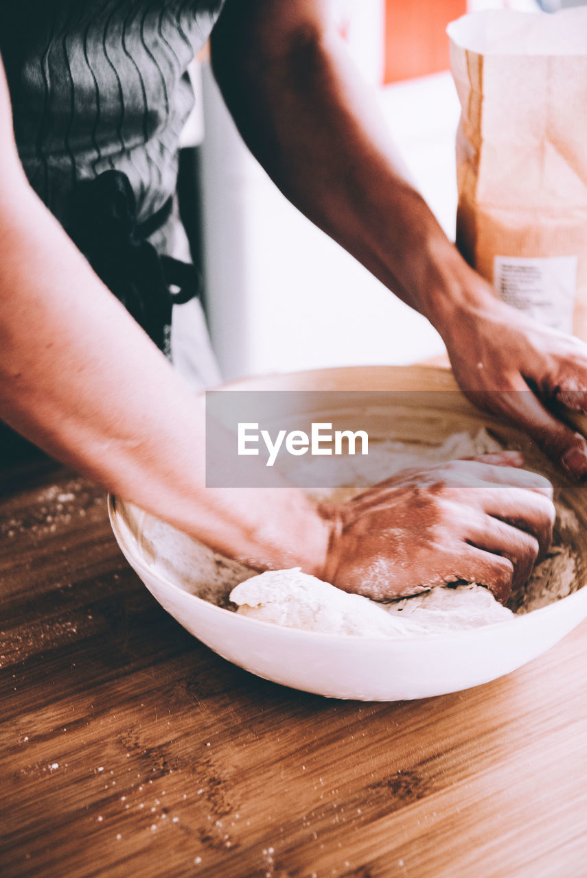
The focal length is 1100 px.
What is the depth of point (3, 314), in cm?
53.1
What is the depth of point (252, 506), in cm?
60.2
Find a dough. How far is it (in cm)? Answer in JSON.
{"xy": [362, 612], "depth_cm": 57.3}
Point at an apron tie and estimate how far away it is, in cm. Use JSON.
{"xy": [131, 253], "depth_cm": 75.2}
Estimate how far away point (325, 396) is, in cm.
75.1
